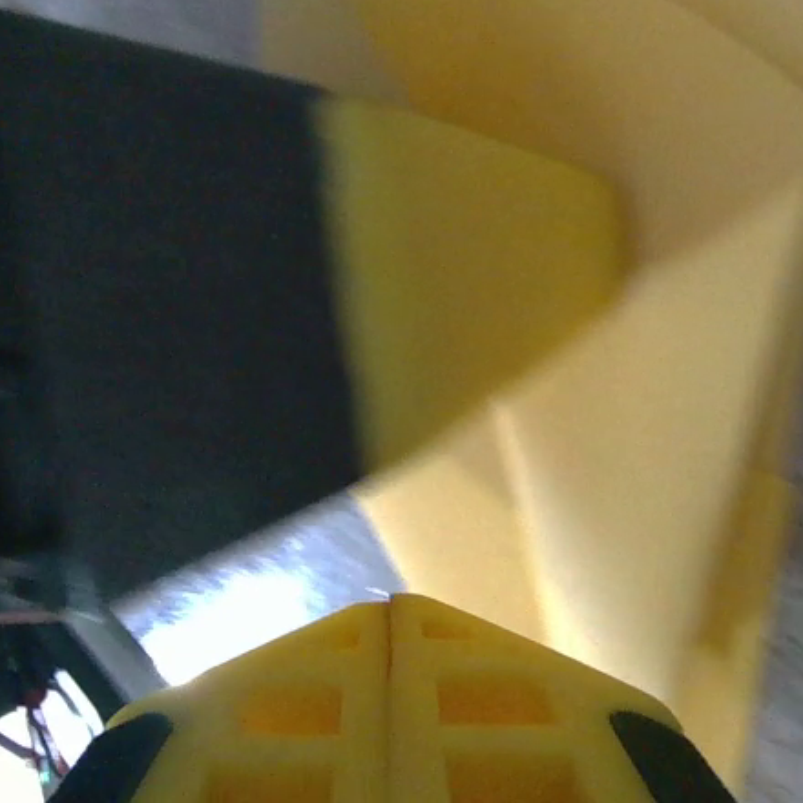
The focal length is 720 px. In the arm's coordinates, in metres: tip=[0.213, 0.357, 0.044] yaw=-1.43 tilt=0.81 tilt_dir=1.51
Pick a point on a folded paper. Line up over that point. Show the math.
Folded paper: pixel (672, 438)
Where the gripper would land: (519, 550)
Gap right in the picture ≈ 0.023 m
Gap up in the picture ≈ 0.025 m
Picture right, in the arm's axes = (cos(yaw), sin(yaw)) = (cos(-1.43), sin(-1.43)) = (0.140, -0.990)
Picture up, in the arm's axes = (-sin(yaw), cos(yaw)) = (0.990, 0.140)
Move = gap right × picture right + gap up × picture up = 0.023 × (0.140, -0.990) + 0.025 × (0.990, 0.140) = (0.028, -0.019) m
Goal = tip + move = (0.213, 0.357) + (0.028, -0.019) = (0.241, 0.338) m
Distance to move = √(0.028² + (-0.019)²) = 0.034 m
Lined up before the move (within 0.02 m)? 0.034 ≥ 0.02, so no
